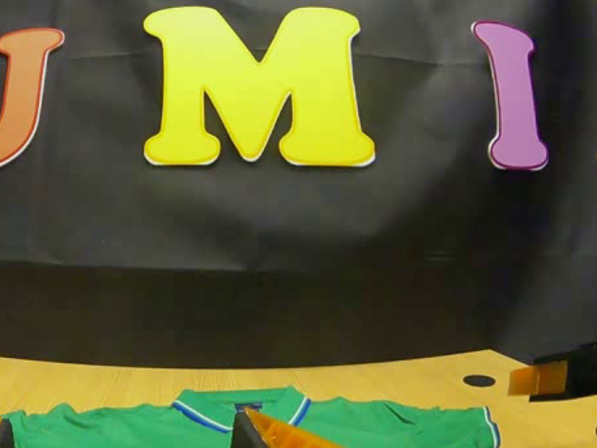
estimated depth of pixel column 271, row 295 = 23.2 inches.
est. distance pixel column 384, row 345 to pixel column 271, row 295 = 8.6 inches.
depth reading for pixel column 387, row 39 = 25.4 inches.
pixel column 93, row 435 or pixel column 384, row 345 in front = Pixel column 93, row 435.
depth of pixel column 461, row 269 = 26.7 inches.
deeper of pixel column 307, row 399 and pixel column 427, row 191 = Pixel column 427, row 191.
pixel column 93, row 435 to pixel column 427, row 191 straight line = 23.2 inches.
